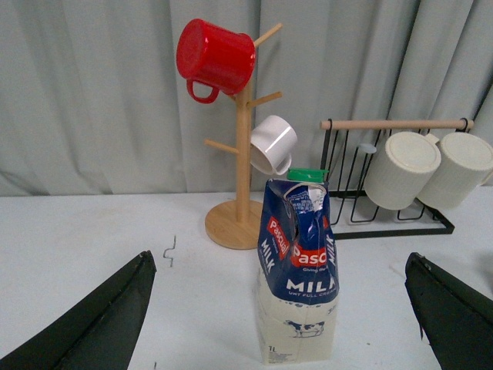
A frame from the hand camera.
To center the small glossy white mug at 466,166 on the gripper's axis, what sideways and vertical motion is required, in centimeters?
The alignment correction needed for the small glossy white mug at 466,166 in the tool frame is 28.4 centimeters right and 10.6 centimeters down.
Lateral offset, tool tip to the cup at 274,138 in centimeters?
To be in line with the cup at 274,138, the fingertips should slide 3.2 centimeters right.
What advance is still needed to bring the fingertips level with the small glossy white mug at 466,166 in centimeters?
Along the tool axis, the small glossy white mug at 466,166 sits beyond the tool tip by 29.0 centimeters.
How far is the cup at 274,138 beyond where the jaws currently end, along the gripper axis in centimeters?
To be level with the cup at 274,138, the gripper must still advance 35.3 centimeters.
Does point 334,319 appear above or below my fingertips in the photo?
Point 334,319 appears below the fingertips in the photo.
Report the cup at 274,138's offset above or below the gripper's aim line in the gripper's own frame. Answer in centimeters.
The TCP, moving up or down in gripper coordinates to center on the cup at 274,138, needs to go 9.2 centimeters down.
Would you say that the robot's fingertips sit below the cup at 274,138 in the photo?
Yes.
